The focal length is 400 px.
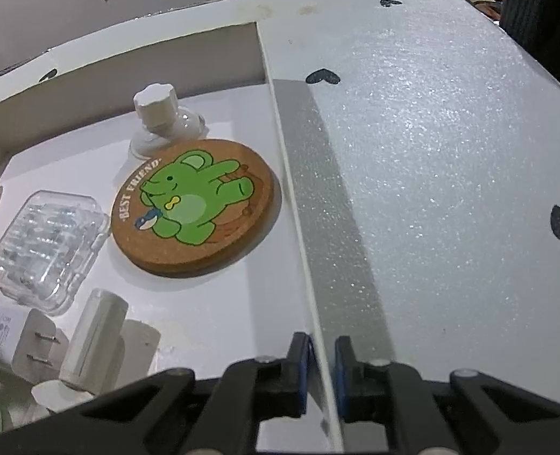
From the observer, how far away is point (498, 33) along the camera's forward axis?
34.3 cm

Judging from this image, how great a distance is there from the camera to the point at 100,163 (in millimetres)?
277

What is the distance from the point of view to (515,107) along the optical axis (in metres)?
0.261

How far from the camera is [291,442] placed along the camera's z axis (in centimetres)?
14.3

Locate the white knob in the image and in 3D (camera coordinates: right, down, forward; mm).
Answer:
(157, 118), at (-84, -74, 258)

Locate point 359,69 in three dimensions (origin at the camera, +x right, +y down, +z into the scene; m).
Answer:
(0.063, -0.131, 0.310)

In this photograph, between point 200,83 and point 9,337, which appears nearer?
point 9,337

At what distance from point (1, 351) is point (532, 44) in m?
0.517

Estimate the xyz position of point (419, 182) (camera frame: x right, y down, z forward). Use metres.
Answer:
(0.081, -0.027, 0.224)

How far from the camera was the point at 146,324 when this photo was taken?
19.0 cm

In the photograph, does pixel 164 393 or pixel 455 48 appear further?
pixel 455 48

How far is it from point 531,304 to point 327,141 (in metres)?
0.159

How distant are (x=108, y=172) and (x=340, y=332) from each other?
197mm

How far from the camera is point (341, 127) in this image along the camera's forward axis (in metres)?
0.264

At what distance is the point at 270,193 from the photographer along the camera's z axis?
22.2cm

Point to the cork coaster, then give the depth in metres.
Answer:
(195, 206), 0.221 metres

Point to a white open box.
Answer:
(265,58)

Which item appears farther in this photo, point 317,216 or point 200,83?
point 200,83

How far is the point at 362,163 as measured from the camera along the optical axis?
23.9cm

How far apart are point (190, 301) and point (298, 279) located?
0.181ft
